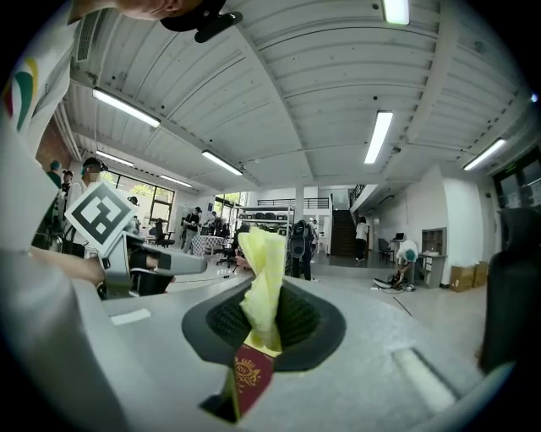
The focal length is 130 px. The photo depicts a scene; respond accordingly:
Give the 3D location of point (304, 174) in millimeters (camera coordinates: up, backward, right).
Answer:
(1125, -3534, 1055)

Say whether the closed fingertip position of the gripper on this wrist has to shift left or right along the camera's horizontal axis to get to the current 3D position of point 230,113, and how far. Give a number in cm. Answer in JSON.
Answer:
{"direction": "left", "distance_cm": 59.5}

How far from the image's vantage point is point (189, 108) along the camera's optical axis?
1.48 meters

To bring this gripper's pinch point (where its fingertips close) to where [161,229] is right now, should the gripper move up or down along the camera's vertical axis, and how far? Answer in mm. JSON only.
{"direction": "down", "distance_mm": 502}

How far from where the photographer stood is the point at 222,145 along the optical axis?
250.1 centimetres

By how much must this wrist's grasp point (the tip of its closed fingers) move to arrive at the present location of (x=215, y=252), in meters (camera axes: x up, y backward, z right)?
(-1.419, -4.245, -1.951)

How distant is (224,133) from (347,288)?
393.6 cm

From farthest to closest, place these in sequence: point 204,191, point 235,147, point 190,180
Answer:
1. point 204,191
2. point 190,180
3. point 235,147

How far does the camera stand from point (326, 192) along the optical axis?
549.8cm

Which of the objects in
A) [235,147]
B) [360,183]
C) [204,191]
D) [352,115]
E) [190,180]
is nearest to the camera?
[352,115]

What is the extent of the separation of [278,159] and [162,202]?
510.9 centimetres

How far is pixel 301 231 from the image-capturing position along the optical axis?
8.016 feet

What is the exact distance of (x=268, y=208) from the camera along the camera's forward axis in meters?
3.80

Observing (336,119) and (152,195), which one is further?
(152,195)

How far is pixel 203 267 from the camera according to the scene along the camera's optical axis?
0.548ft

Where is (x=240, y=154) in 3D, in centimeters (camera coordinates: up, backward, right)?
(139.2, -285.2, -67.0)

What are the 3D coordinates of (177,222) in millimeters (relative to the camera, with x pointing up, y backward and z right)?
(-402, -4639, -3818)

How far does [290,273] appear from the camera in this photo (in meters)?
3.01

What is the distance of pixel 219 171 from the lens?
12.101 feet

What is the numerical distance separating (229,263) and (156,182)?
443.0 cm

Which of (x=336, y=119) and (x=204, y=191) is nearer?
(x=336, y=119)

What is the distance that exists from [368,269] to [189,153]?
542.6 cm

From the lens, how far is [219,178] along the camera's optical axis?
4.21 metres

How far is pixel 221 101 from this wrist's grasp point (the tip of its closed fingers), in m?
2.23

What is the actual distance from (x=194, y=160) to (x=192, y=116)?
5.319 ft

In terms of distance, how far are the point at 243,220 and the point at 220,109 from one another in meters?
2.99
